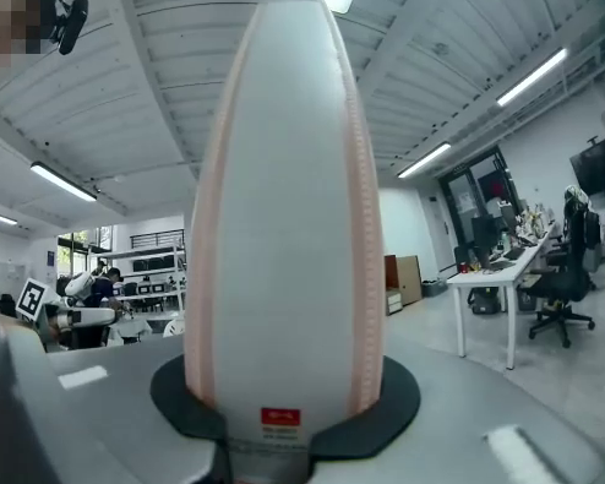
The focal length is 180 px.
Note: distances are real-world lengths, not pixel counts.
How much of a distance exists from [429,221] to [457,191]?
1.230m

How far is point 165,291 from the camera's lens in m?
2.896

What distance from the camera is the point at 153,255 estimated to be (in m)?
3.044

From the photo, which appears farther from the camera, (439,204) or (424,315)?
(439,204)

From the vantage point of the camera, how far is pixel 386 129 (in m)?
2.477

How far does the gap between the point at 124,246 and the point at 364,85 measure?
11.218m

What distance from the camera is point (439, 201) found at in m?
4.178

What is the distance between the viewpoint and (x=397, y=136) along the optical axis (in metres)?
2.703

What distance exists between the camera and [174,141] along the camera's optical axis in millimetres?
1613

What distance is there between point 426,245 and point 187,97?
4892 mm

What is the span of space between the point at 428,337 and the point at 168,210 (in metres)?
4.991

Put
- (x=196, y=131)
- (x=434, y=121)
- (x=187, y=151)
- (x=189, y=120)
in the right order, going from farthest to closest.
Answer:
(x=434, y=121) → (x=187, y=151) → (x=196, y=131) → (x=189, y=120)

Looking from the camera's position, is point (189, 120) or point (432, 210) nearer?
point (189, 120)

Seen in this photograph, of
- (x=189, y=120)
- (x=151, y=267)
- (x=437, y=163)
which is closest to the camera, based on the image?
(x=189, y=120)

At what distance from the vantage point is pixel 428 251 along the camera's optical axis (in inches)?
148.89

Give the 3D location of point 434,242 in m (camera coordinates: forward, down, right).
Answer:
(3.893, 0.035, 3.100)

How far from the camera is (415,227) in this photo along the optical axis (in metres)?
3.801

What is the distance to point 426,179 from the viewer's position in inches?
165.57

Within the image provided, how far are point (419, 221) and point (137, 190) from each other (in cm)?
585.6

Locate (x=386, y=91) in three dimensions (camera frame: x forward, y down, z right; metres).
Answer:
(1.716, -1.770, 1.038)

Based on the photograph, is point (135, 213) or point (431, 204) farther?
point (431, 204)

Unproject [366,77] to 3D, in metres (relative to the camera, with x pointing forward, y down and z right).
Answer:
(1.422, -1.634, 0.682)

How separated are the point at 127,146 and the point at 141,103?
77.1 centimetres
